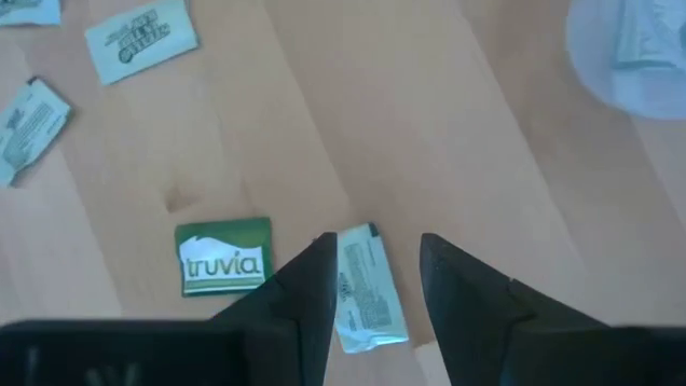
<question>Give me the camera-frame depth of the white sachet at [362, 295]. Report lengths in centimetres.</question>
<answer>18.0cm.</answer>
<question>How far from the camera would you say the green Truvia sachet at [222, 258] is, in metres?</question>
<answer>0.186m.</answer>
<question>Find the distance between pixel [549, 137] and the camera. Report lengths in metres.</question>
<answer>0.174m.</answer>
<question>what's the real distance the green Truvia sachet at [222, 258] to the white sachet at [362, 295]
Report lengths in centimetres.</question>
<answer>7.7cm.</answer>
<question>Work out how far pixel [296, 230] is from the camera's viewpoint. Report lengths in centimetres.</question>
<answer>18.6cm.</answer>
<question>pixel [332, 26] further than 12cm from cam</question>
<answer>Yes.</answer>
